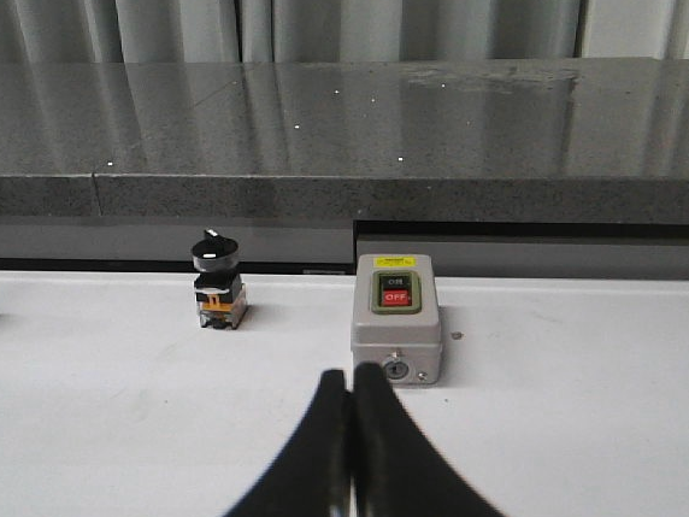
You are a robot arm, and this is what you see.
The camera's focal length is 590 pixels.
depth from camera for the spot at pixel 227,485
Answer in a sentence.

The distance between the lens and the spot at pixel 227,485 is 331 millimeters.

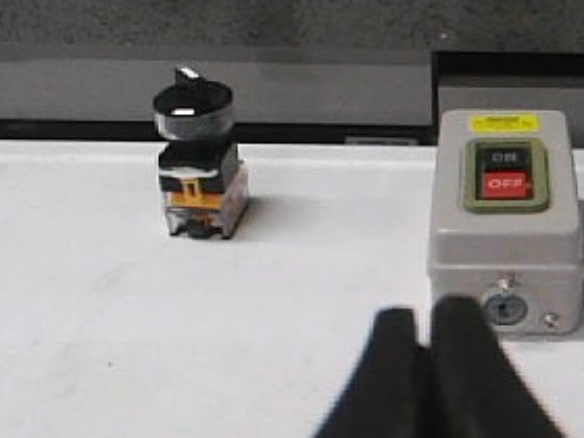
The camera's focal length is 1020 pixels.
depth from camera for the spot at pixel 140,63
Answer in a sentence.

The distance between the lens and the spot at pixel 140,63 is 546 millimeters.

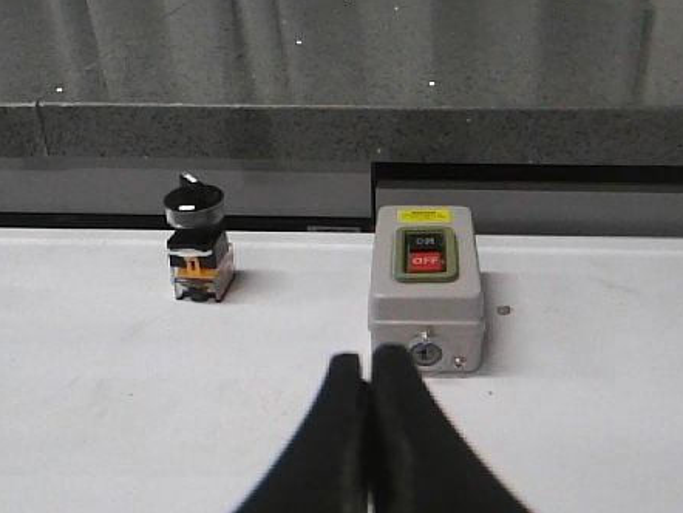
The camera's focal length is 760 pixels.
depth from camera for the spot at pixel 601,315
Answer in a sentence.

The distance between the lens and the spot at pixel 601,315 is 440 millimeters.

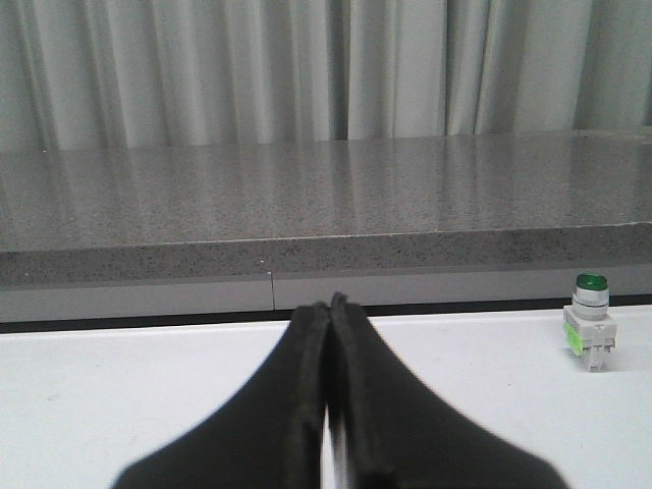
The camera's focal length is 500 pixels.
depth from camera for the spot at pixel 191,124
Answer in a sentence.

The distance between the lens and the spot at pixel 191,124 is 1133 millimeters.

